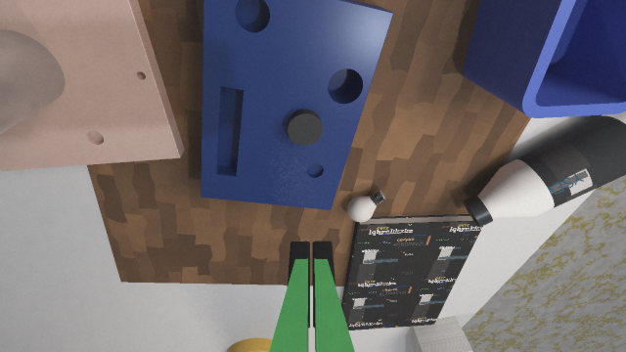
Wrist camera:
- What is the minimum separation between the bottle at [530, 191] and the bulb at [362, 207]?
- 8 centimetres
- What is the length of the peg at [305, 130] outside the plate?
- 1 centimetre
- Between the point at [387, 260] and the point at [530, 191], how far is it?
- 16 centimetres
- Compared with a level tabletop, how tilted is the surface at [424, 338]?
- 90°
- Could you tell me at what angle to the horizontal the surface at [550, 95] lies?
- 90°
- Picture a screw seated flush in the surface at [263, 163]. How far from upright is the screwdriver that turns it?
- 0°
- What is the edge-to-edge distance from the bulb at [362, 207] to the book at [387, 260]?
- 1 centimetre
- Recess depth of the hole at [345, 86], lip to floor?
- 2 centimetres
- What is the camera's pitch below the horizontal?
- 55°
